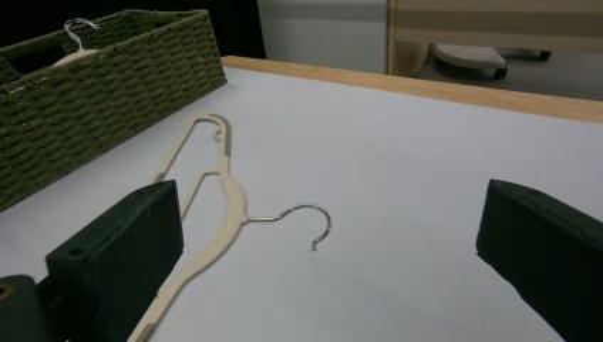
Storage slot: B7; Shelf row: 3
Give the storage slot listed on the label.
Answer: B7
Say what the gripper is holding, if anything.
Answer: Nothing; the jaws are open and empty.
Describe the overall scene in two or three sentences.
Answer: A cream clothes hanger with a metal hook lies on a white tabletop with a wooden edge. A green woven basket with another hanger hook poking out sits at the upper left. Dark gripper jaws are visible on both sides, and part of a wheeled chair base shows in the background.
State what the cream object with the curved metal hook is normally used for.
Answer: Hanging clothes
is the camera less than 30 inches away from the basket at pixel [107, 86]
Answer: Yep.
